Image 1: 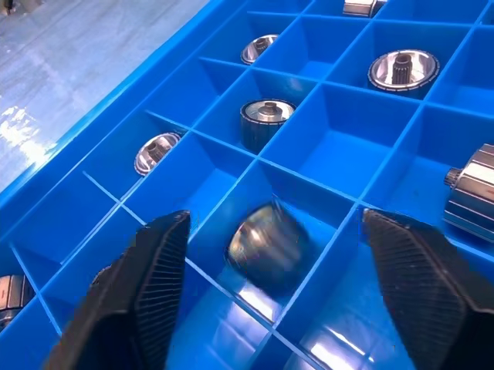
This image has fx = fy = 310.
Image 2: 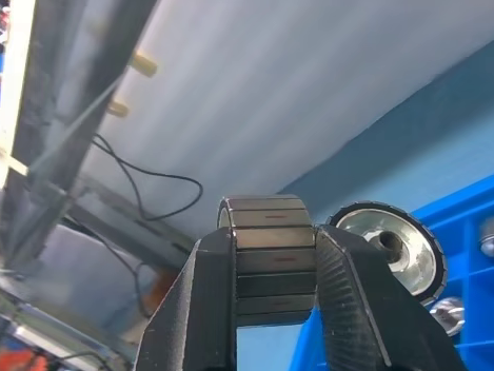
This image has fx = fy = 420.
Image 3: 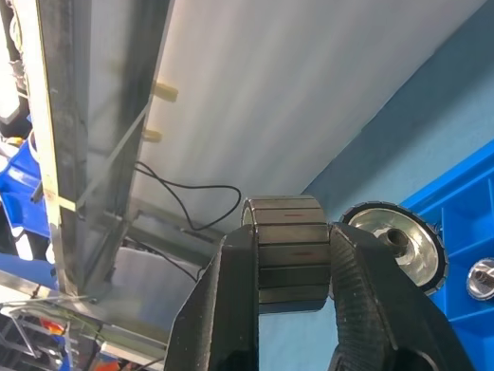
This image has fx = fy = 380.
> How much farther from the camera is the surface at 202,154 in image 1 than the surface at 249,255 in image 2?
83mm
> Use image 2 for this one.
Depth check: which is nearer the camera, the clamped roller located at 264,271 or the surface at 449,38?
The clamped roller located at 264,271
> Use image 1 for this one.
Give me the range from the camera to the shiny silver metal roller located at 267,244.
About 131mm
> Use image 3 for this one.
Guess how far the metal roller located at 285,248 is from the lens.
About 98mm
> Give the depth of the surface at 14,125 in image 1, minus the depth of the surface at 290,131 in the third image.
-460mm
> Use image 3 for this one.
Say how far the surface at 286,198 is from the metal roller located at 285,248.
About 23mm
